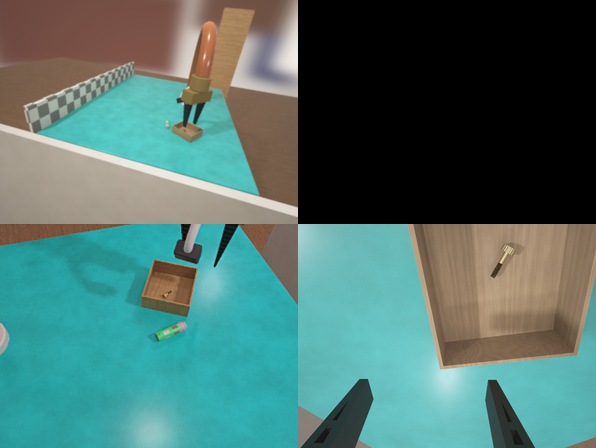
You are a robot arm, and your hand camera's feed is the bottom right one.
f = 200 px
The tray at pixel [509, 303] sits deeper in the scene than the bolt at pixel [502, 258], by 1 inch.
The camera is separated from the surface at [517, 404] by 9 inches.
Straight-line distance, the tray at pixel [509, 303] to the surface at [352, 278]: 5 inches.
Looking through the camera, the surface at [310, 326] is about 7 inches away.
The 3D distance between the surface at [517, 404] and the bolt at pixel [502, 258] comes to 6 inches.
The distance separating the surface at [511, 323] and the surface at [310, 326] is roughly 7 inches.
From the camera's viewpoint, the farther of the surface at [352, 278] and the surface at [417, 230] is the surface at [352, 278].
